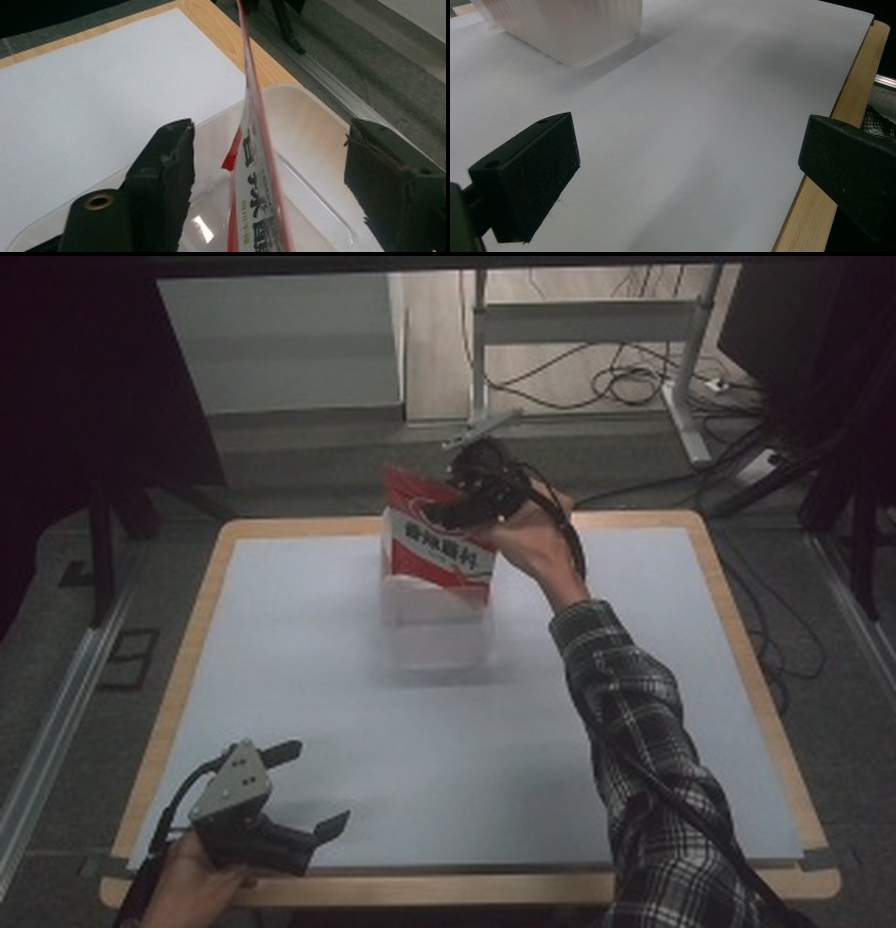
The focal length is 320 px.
The point at (181, 31) is it farther from camera than the point at (55, 168)?
[A] Yes
[B] No

[A]

Who's closer to the camera, the point at (428, 101) or the point at (118, 3)?
[A] the point at (118, 3)
[B] the point at (428, 101)

[B]

Checking: how far is the point at (303, 187) from my camera right now?
[A] 63 centimeters
[B] 30 centimeters
[C] 131 centimeters

[B]

Under 60 centimeters from the camera, the point at (417, 82)?
[A] No
[B] Yes

[A]

Not the pixel distance, the real one: how far is the point at (55, 168) from the point at (118, 3)?
[A] 65 centimeters
[B] 128 centimeters

[B]

How far does the camera sit from the point at (423, 35)?
[A] 65 centimeters
[B] 30 centimeters
[C] 295 centimeters
[D] 138 centimeters

[D]

